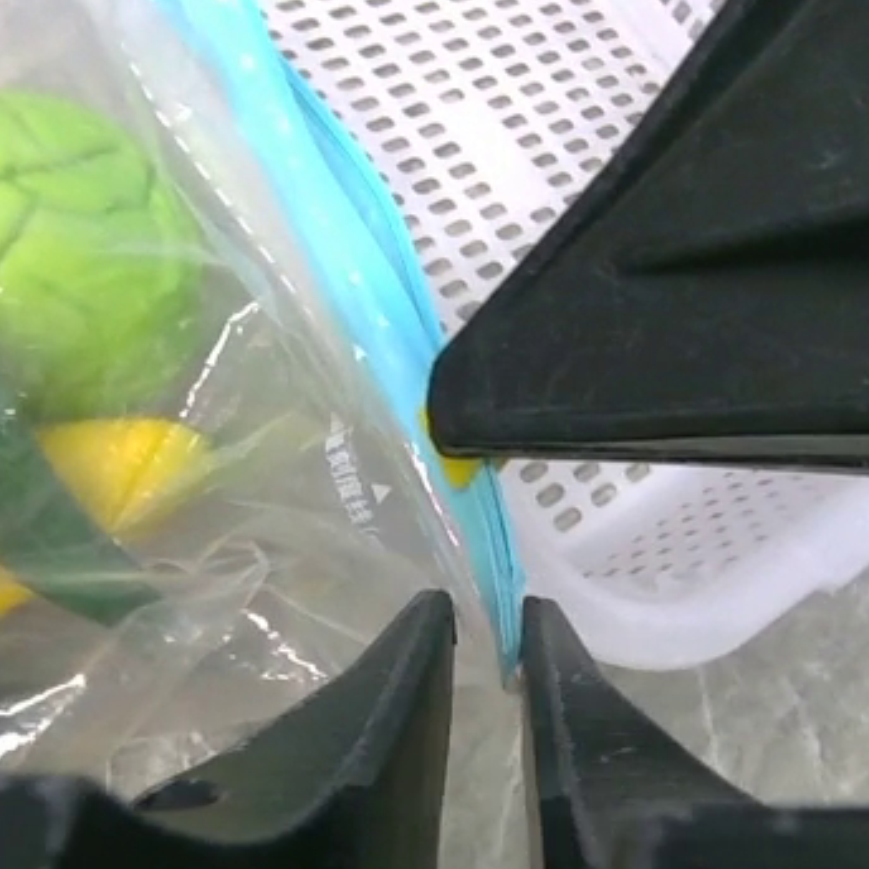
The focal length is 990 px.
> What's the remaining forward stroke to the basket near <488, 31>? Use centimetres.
~29.6 cm
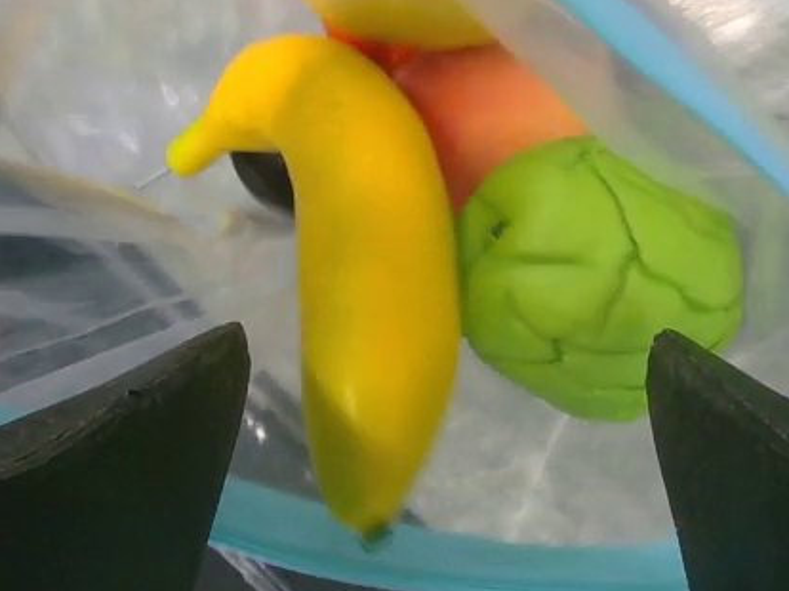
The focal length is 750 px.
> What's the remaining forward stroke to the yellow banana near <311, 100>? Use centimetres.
~6.0 cm
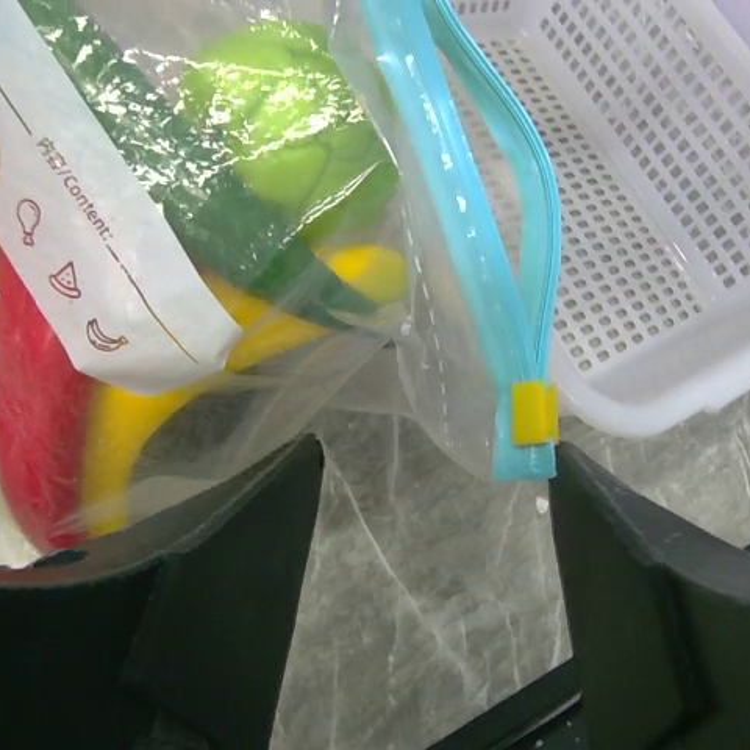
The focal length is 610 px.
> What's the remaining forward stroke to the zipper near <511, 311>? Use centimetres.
~1.9 cm
